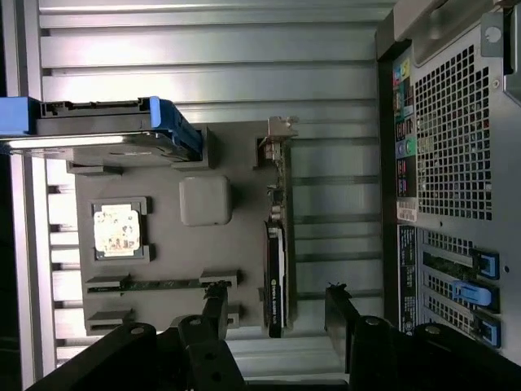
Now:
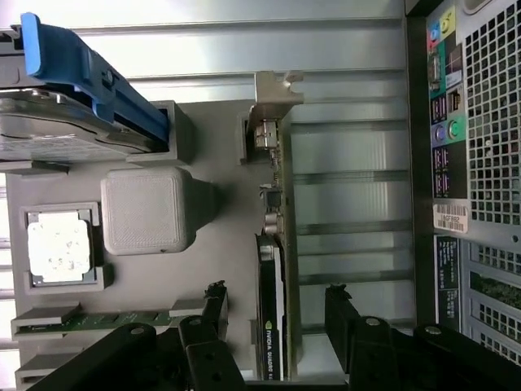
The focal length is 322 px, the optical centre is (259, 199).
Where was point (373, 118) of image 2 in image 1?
[353, 135]
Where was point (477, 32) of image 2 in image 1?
[421, 80]
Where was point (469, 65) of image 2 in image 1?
[417, 102]
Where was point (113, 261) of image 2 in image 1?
[156, 242]
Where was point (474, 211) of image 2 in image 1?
[420, 206]
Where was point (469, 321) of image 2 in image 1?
[422, 289]
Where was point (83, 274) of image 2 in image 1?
[134, 251]
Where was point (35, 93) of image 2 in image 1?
[148, 133]
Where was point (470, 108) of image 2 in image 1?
[418, 132]
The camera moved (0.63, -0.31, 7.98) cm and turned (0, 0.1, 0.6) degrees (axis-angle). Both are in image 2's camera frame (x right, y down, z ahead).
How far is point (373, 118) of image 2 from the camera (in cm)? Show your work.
Same point in image 1: (353, 135)
Lens distortion: small
Without the rotation = (353, 135) rotated by (0, -0.1, -0.6) degrees = (352, 134)
Shift in x = 352 - 373 = -21 px
Pixels from centre = 352 - 259 = 93 px
Depth = (focal length · move right - pixels from centre · move ahead) / shift = (322 · 0.63 - 93 · 7.98) / (-21) = (202.86 - 742.14) / (-21) = -539.28 / (-21) = 25.7 cm
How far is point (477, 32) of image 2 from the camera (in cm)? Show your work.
Same point in image 1: (421, 80)
Lens distortion: small
Without the rotation = (421, 80) rotated by (0, -0.1, -0.6) degrees = (419, 78)
Shift in x = 419 - 477 = -58 px
Pixels from centre = 419 - 259 = 160 px
Depth = (focal length · move right - pixels from centre · move ahead) / shift = (322 · 0.63 - 160 · 7.98) / (-58) = (202.86 - 1276.8) / (-58) = -1073.94 / (-58) = 18.5 cm
